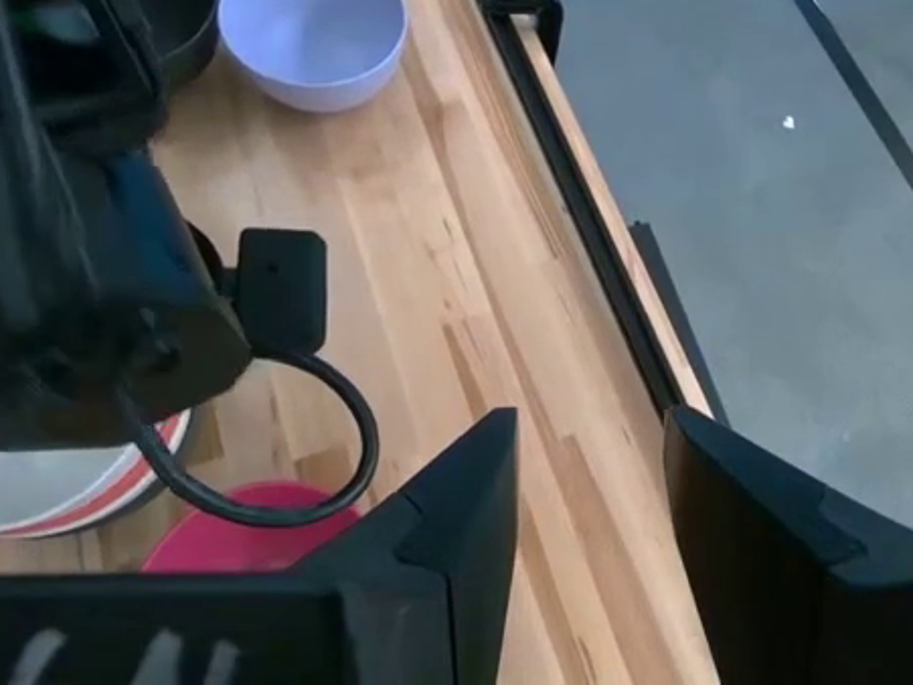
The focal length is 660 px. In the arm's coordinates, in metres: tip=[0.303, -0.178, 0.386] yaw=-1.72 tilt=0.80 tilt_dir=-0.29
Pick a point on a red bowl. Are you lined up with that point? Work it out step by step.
Red bowl: pixel (209, 544)
Spot straight below the gripper: (476, 576)
Offset right in the picture ≈ -0.163 m
Offset up in the picture ≈ 0.011 m
Picture right, in the arm's axes = (cos(yaw), sin(yaw)) = (cos(-1.72), sin(-1.72)) = (-0.149, -0.989)
Picture up, in the arm's axes = (-sin(yaw), cos(yaw)) = (0.989, -0.149)
Move = offset right × picture right + offset up × picture up = -0.163 × (-0.149, -0.989) + 0.011 × (0.989, -0.149) = (0.035, 0.160) m
Target = tip + move = (0.303, -0.178) + (0.035, 0.160) = (0.338, -0.018) m
Distance to move = √(0.035² + 0.160²) = 0.164 m
Lined up (within 0.02 m)? 0.164 ≥ 0.02, so no
